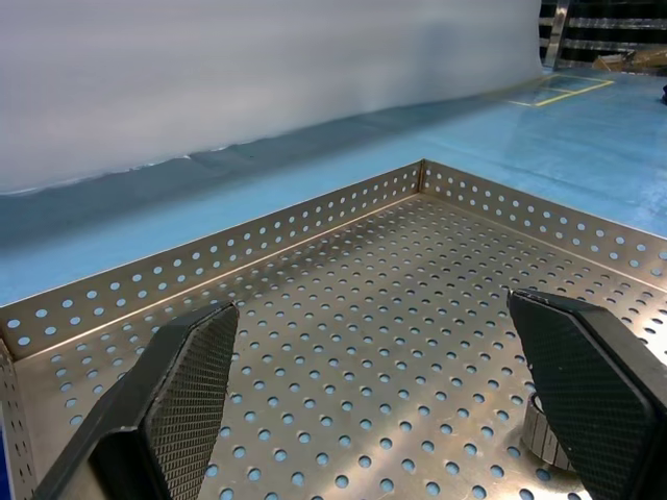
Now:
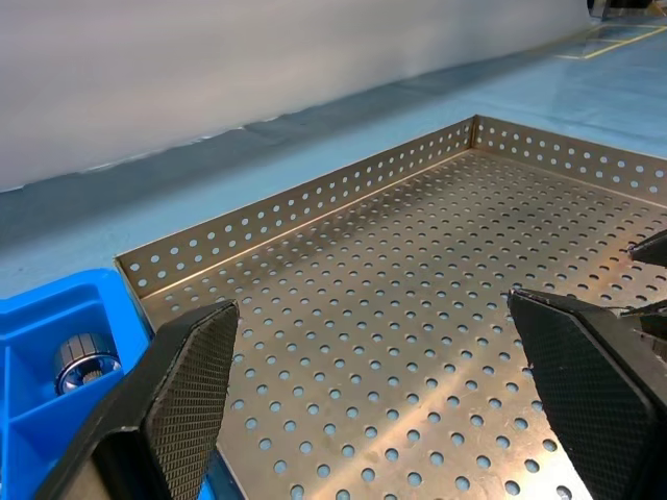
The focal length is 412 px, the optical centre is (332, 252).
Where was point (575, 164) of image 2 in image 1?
[520, 216]
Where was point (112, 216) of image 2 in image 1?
[20, 250]
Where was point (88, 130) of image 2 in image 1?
[8, 151]
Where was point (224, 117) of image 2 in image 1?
[168, 144]
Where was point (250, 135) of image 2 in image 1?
[195, 165]
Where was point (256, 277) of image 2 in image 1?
hidden
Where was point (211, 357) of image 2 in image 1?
on the gripper
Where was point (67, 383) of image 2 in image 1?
out of view
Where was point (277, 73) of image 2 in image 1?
[229, 102]
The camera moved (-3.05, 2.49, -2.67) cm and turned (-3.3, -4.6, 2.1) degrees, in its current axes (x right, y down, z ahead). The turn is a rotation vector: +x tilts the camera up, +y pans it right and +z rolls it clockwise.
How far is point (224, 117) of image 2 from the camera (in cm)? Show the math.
In image 1: (168, 144)
Lens distortion: small
With the camera's turn undone = (168, 144) rotated by (3.3, 4.6, -2.1) degrees = (199, 127)
Parallax in x = 199 - 224 = -25 px
Pixels from centre = 199 - 332 = -133 px
Depth = (focal length · move right - pixels from centre · move ahead) / parallax = (412 · (-3.05) - (-133) · (-2.67)) / (-25) = (-1256.6 - 355.11) / (-25) = -1611.71 / (-25) = 64.5 cm
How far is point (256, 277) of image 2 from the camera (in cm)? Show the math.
In image 1: hidden, so can't triangulate
Estimated depth ≈ 33.6 cm
